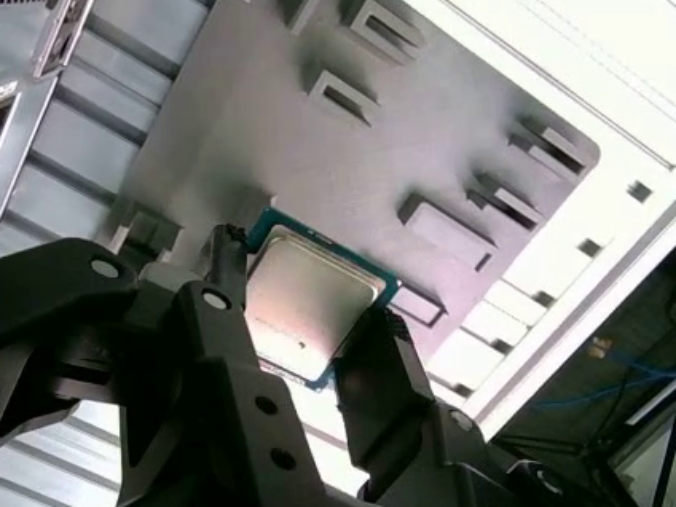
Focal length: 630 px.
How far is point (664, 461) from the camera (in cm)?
119.8
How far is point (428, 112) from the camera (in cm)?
33.2
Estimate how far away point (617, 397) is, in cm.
143.6
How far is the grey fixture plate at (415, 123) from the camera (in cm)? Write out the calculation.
Actual size ≈ 21.5 cm
Edges: (188, 56), (493, 281)
Size in pixels = √((493 − 188)² + (281 − 56)²) = 379 px
Distance = focal length × actual size / size in pixels = 630 × 21.5 / 379 = 35.7 cm
